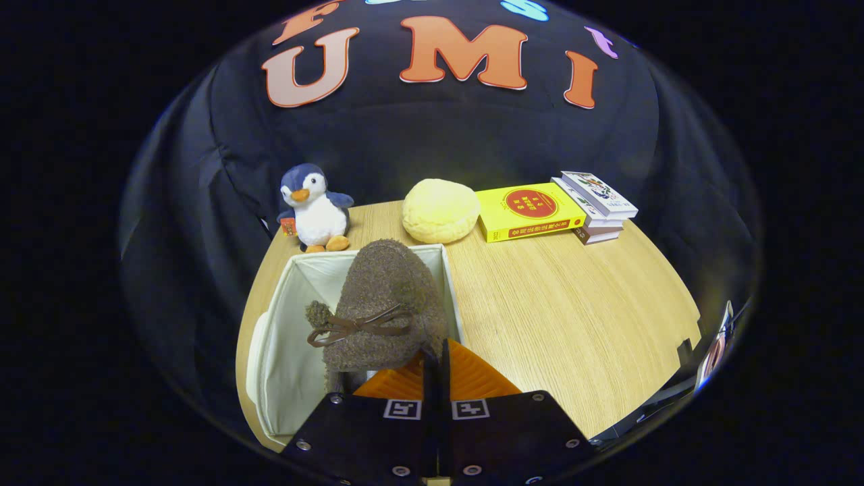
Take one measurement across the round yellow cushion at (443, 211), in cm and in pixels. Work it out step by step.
True size ≈ 16.1 cm
Endpoints: (401, 210), (479, 213)
Size in the image = √((479 − 401)² + (213 − 210)²) = 78 px
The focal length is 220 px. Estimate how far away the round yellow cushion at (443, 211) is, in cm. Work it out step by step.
Distance from the camera = focal length × true size / size in the image = 220 × 16.1 / 78 = 45.4 cm
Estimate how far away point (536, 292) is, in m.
0.388
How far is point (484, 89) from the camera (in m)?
0.456
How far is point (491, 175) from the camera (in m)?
0.684
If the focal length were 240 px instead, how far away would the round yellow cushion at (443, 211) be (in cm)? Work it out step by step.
Distance from the camera = focal length × true size / size in the image = 240 × 16.1 / 78 = 49.5 cm
